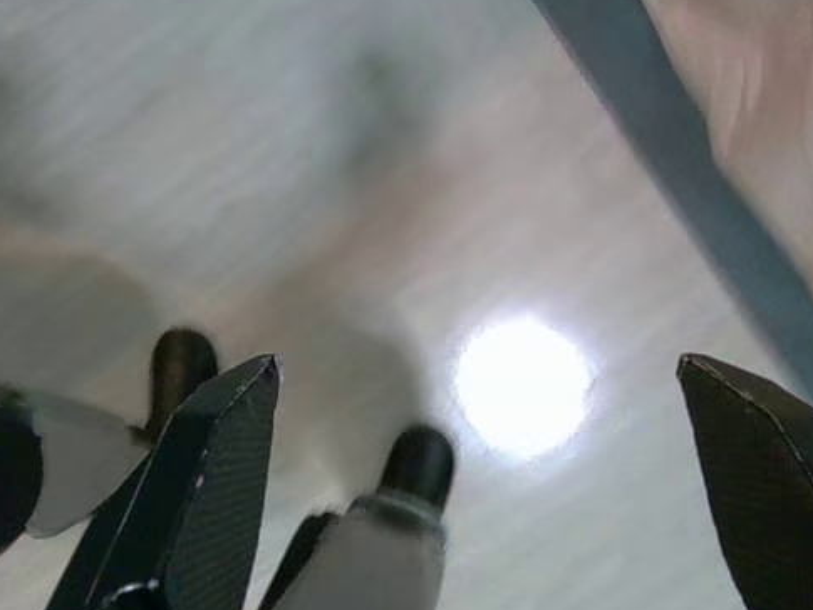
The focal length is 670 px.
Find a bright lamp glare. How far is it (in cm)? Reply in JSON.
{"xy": [523, 382], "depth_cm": 66.1}
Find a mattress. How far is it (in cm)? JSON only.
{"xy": [788, 82], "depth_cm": 36.1}
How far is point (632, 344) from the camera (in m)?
0.645
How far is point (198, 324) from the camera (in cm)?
70.6
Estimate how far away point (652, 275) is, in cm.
63.9
